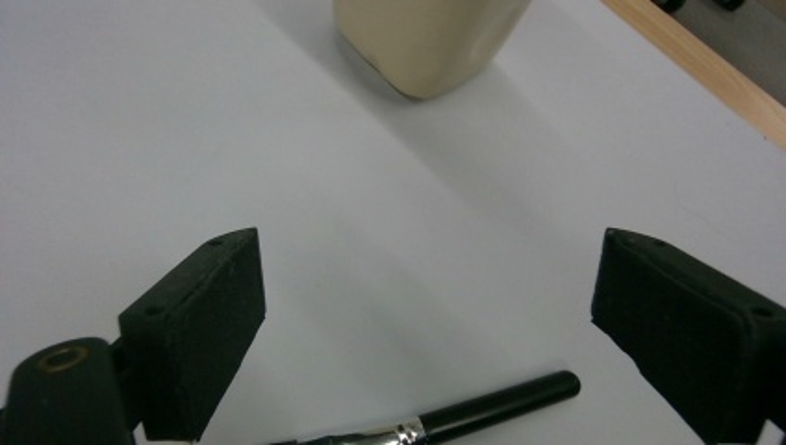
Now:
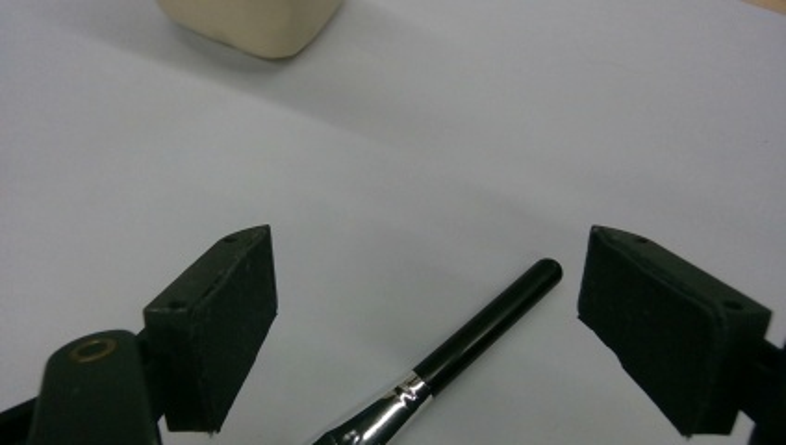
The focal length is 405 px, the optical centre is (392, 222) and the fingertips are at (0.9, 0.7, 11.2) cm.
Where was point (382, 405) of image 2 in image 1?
[382, 435]
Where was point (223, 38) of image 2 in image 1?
[374, 61]
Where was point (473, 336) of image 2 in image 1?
[480, 411]
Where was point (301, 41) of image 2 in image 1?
[436, 89]
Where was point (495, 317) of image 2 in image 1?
[504, 404]
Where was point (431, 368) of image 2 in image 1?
[434, 422]
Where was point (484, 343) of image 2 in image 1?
[487, 423]
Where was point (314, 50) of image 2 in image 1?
[443, 100]
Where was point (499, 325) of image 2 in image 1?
[505, 412]
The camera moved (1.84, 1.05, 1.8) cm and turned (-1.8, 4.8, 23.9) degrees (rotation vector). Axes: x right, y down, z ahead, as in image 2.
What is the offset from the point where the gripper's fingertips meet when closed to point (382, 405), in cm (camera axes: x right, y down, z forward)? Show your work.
In image 1: (382, 435)
Lens distortion: small
Corrected for the turn = (382, 435) rotated by (1.8, -4.8, -23.9) degrees = (432, 412)
Disparity in x = 432 - 382 = 50 px
Pixels from centre = 432 - 392 = 40 px
Depth = (focal length · move right - pixels from centre · move ahead) / disparity = (405 · 1.84 - 40 · 1.8) / 50 = (745.2 - 72) / 50 = 673.2 / 50 = 13.5 cm
Right of the camera = (x - centre x) · depth / focal length = (382 - 392) · 13.5 / 405 = -0.3 cm
Down from the camera = (y - centre y) · depth / focal length = (405 - 222) · 13.5 / 405 = 6.1 cm
From the fingertips = (right, down, depth) - fingertips = (-0.3, 6.1, 13.5) - (0.9, 0.7, 11.2) = (-1.2, 5.4, 2.3) cm
Between the fingers? no
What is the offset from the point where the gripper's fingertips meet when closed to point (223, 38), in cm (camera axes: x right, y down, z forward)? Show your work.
In image 1: (374, 61)
Lens distortion: small
Corrected for the turn = (374, 61) rotated by (1.8, -4.8, -23.9) degrees = (272, 73)
Disparity in x = 272 - 223 = 49 px
Pixels from centre = 272 - 392 = -120 px
Depth = (focal length · move right - pixels from centre · move ahead) / disparity = (405 · 1.84 - (-120) · 1.8) / 49 = (745.2 - (-216)) / 49 = 961.2 / 49 = 19.6 cm
Right of the camera = (x - centre x) · depth / focal length = (223 - 392) · 19.6 / 405 = -8.2 cm
Down from the camera = (y - centre y) · depth / focal length = (38 - 222) · 19.6 / 405 = -8.9 cm
From the fingertips = (right, down, depth) - fingertips = (-8.2, -8.9, 19.6) - (0.9, 0.7, 11.2) = (-9.1, -9.6, 8.4) cm
Between the fingers? no
